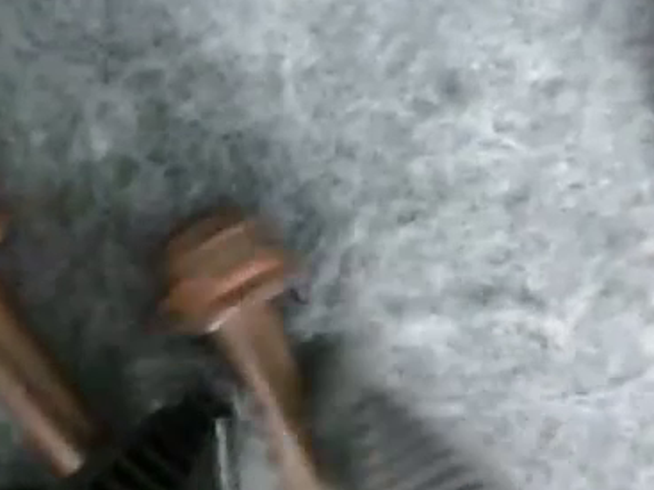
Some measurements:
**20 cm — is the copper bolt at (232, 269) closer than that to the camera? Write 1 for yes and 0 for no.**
1

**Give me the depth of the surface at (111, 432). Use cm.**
11.4 cm

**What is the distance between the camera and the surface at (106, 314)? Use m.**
0.112 m

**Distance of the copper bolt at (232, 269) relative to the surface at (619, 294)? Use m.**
0.063 m

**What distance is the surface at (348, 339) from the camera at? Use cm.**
12.0 cm

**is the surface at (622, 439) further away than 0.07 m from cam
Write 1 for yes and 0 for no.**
1

